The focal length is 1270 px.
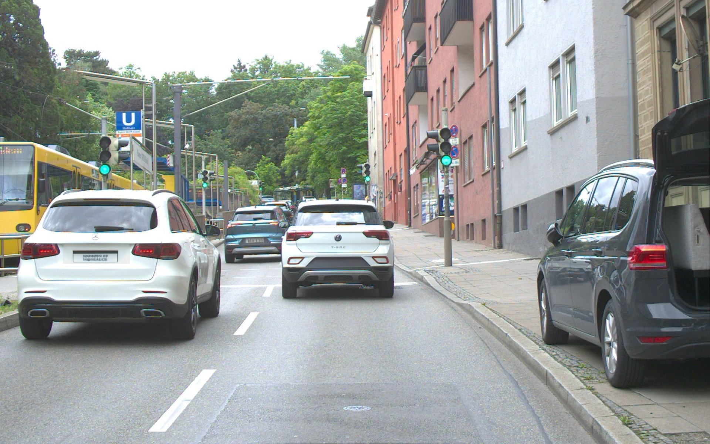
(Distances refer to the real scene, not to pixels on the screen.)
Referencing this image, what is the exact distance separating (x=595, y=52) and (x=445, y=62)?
2483cm

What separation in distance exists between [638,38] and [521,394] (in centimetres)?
1298

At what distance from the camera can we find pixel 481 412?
31.1 feet

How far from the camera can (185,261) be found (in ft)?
41.8

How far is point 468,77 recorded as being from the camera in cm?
4088

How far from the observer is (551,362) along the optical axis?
11173mm

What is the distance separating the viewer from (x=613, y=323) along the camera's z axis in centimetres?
963

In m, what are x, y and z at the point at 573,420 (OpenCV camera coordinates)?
(1.57, 1.44, 9.02)

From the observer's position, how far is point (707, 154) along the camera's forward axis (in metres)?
8.70

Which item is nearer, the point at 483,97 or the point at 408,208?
the point at 483,97

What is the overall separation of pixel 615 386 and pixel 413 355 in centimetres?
345

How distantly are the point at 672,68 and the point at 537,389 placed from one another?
347 inches

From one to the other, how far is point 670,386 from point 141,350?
19.4ft

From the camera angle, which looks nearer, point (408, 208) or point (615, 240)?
point (615, 240)

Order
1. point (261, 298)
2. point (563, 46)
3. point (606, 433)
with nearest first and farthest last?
point (606, 433) < point (261, 298) < point (563, 46)

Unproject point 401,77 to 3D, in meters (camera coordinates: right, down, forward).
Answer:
(2.69, -7.74, 70.67)

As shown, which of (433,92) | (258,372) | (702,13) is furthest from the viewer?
(433,92)

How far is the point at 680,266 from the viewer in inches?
337

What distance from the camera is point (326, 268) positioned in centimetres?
1878

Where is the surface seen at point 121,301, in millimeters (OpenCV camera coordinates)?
(-2257, 815, 12348)

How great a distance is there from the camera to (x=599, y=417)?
27.7ft

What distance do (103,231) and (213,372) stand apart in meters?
2.04

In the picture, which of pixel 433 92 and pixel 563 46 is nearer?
pixel 563 46
